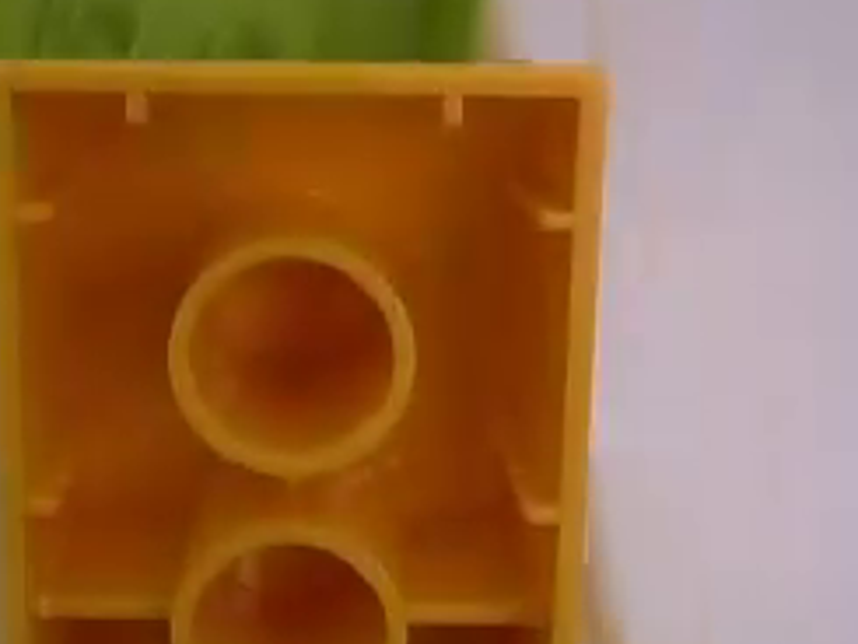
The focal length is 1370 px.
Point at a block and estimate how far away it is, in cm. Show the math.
Position in the image: (295, 288)
Edge pixels: (8, 565), (579, 565)
Span in the image = 579 - 8 = 571 px
Physical span ~ 3.3 cm
Distance = focal length * physical span / span in the image = 1370 * 3.3 / 571 = 7.9 cm
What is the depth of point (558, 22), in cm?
18.7
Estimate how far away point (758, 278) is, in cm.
18.5
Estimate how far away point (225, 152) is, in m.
0.08
